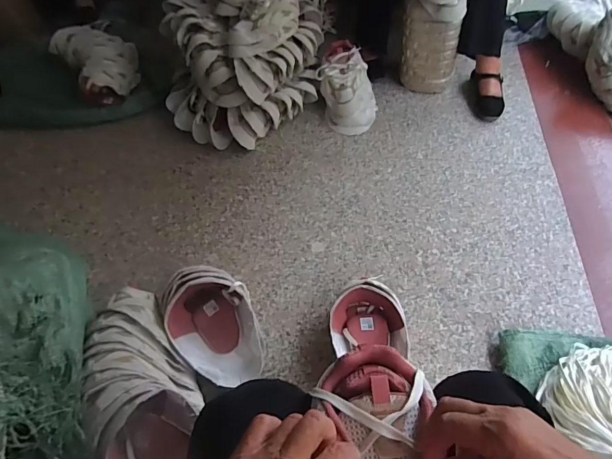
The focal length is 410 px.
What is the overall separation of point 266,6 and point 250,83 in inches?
8.43

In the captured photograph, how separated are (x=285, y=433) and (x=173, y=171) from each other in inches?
40.63

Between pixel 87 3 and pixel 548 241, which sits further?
pixel 87 3

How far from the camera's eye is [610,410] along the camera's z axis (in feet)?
2.117

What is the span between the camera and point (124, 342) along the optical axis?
2.591ft

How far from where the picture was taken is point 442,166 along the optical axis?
113.8cm

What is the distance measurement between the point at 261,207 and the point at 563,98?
106.4cm

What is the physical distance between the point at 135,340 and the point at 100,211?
50.2cm

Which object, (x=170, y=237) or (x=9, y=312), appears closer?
(x=9, y=312)

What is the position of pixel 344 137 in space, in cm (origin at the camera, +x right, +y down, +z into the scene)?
(12.4, -28.9, 126.0)

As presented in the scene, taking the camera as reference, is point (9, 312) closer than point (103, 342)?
Yes

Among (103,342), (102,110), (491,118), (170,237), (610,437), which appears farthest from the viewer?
(102,110)

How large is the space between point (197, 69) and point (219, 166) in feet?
0.914

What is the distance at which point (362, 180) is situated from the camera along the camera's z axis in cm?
113.4

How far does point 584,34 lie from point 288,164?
1127mm

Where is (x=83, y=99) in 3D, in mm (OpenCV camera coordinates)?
(-716, -431, 1418)

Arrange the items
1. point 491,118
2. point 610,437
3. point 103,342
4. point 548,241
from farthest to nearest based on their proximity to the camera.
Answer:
point 491,118 > point 548,241 > point 103,342 > point 610,437

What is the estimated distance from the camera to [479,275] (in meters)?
0.922

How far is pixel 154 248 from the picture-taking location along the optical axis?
1.068 meters

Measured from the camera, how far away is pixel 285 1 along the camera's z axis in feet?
3.676

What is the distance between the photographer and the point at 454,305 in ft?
2.911

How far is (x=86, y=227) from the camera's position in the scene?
112.5 centimetres

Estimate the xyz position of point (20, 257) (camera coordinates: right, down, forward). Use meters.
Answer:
(-0.472, 0.045, 0.748)
